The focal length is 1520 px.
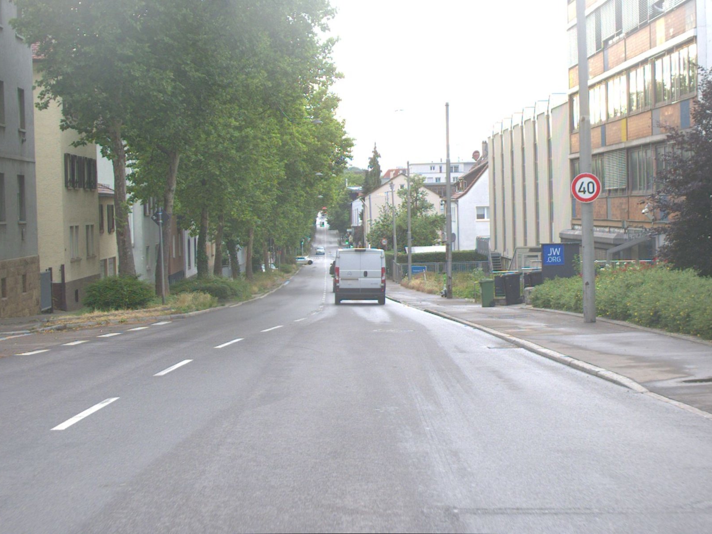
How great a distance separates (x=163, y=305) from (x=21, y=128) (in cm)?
1255

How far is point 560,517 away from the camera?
8588mm

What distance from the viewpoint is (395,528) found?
8.17 metres

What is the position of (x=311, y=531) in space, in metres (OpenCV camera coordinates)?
(-0.24, 1.41, 8.19)

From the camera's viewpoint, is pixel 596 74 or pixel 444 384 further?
pixel 596 74

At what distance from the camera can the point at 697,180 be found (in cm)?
3614

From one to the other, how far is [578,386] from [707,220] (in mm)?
19855

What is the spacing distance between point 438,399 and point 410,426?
2458 millimetres

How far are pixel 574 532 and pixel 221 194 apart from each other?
52431 millimetres

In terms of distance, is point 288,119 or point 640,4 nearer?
point 640,4

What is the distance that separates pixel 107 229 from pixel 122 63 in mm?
31743

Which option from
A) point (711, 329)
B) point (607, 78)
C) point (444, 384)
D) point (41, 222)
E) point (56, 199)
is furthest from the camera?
point (607, 78)

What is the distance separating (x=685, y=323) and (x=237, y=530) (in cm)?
1885

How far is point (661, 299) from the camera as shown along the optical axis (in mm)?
27864

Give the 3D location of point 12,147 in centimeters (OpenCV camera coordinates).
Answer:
(-1097, -379, 4871)

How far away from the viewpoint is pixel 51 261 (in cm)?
5478

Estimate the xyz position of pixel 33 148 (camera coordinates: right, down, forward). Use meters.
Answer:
(-11.01, -4.02, 51.98)

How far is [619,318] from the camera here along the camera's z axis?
102 feet

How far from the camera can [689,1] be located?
54451 millimetres

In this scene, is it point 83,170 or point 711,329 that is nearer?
point 711,329

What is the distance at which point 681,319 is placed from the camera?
26093mm

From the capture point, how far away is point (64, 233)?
60.8 metres

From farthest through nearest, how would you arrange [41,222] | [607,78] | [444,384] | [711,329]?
[607,78] > [41,222] > [711,329] > [444,384]
